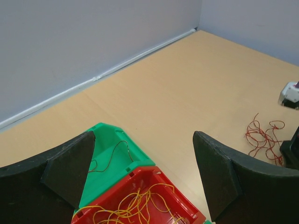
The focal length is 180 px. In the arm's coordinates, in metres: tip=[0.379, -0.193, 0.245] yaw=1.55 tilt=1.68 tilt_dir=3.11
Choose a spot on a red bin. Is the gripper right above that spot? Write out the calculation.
Red bin: at (156, 169)
Spot straight below the gripper: (150, 216)
Error right in the image ≈ 0.011 m
Error up in the image ≈ 0.068 m
Image right, in the arm's axes = (cos(yaw), sin(yaw)) = (cos(1.55), sin(1.55)) = (0.021, 1.000)
Image up, in the arm's axes = (-sin(yaw), cos(yaw)) = (-1.000, 0.021)
Move = error right × image right + error up × image up = 0.011 × (0.021, 1.000) + 0.068 × (-1.000, 0.021) = (-0.068, 0.012) m
Goal = tip + move = (0.379, -0.193) + (-0.068, 0.012) = (0.311, -0.181) m
Length of the move = √((-0.068)² + 0.012²) = 0.069 m
Lined up (within 0.02 m)? 0.069 ≥ 0.02, so no
